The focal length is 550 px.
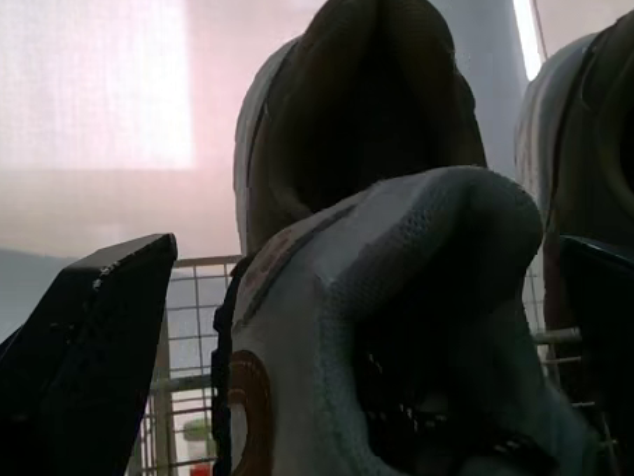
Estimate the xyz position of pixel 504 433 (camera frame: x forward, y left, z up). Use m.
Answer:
(0.087, -0.029, -0.030)

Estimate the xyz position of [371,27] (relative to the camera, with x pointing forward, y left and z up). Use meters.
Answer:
(0.174, -0.018, 0.068)

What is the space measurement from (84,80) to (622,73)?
624 mm

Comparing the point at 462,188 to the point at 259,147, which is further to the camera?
the point at 259,147

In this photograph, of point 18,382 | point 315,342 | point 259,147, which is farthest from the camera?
point 259,147

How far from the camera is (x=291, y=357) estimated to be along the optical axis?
0.094m

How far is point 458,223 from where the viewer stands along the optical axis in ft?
0.296

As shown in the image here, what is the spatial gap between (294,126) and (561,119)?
4.81 inches

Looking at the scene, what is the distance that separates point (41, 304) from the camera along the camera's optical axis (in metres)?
0.071

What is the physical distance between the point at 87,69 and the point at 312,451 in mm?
688

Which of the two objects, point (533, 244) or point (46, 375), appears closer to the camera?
point (46, 375)

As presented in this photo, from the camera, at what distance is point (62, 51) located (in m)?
0.655

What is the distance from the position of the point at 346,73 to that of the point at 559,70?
0.381 feet

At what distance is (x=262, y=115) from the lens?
199mm

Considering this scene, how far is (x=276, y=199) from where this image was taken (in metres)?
0.179

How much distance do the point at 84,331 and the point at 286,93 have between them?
5.12 inches

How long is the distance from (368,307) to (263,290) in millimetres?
32

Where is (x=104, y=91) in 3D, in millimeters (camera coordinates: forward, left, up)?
(666, 261, 180)

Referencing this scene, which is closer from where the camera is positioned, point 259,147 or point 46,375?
point 46,375

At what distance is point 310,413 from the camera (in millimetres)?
83

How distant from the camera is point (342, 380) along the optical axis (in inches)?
3.28

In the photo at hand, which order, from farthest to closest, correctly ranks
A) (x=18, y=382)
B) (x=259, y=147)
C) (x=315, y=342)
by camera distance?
(x=259, y=147)
(x=315, y=342)
(x=18, y=382)

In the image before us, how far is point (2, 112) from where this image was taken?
0.640m
